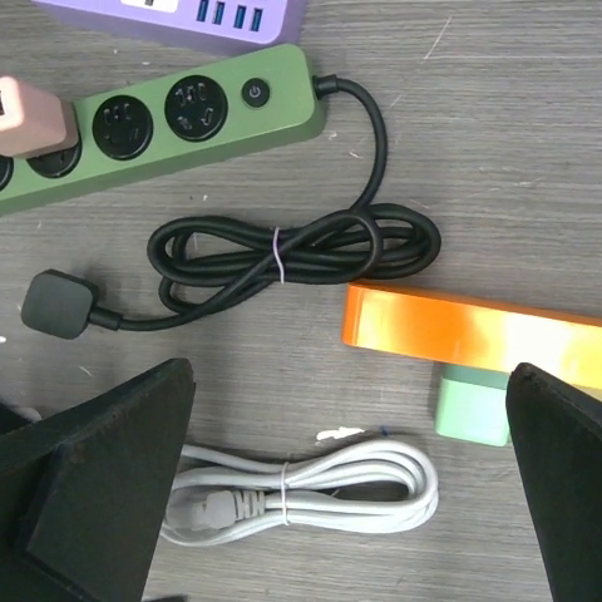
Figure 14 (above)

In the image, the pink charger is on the left.
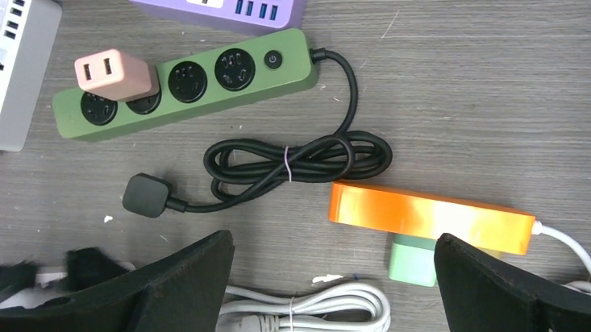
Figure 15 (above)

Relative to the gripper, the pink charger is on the left.
